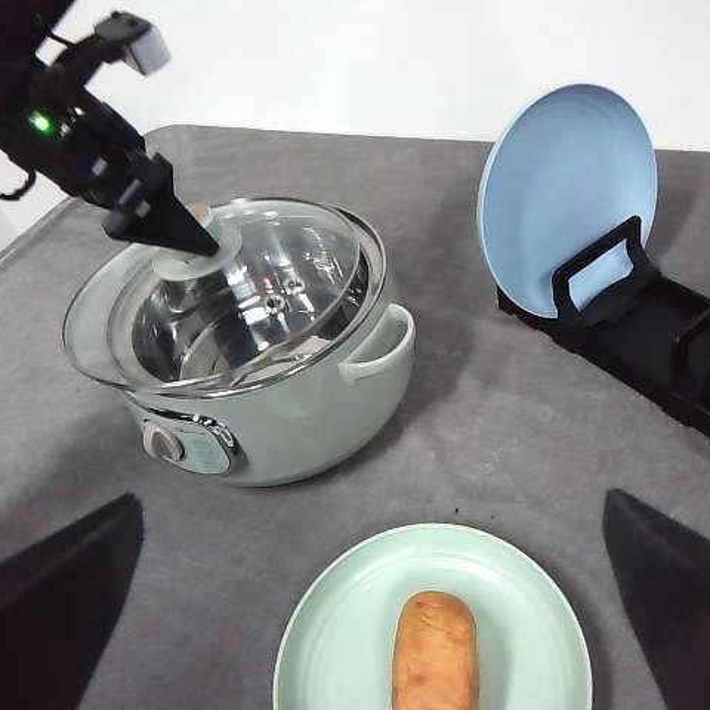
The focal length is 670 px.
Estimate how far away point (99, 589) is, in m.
0.104
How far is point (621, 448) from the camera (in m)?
0.529
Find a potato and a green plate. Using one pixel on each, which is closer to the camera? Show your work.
Potato: pixel (435, 648), depth ≈ 40.0 cm
Green plate: pixel (333, 651), depth ≈ 45.9 cm
Depths: 40.0 < 45.9
Closer to the camera: potato
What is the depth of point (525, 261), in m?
0.599
